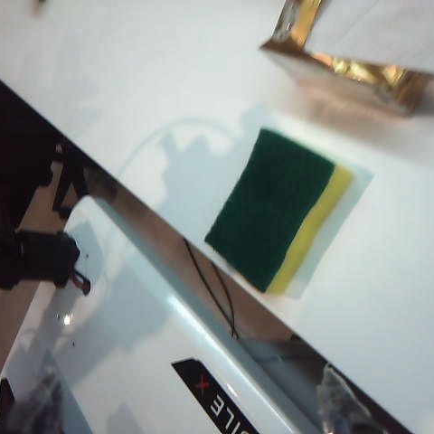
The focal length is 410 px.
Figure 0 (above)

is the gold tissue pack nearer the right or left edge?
Right
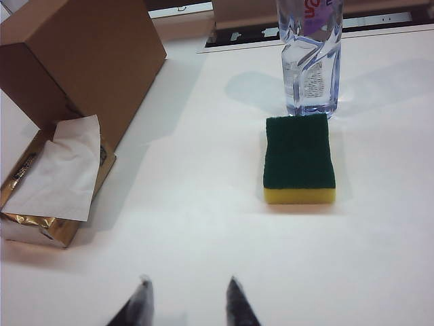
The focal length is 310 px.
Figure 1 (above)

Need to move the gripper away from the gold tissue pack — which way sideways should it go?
Right
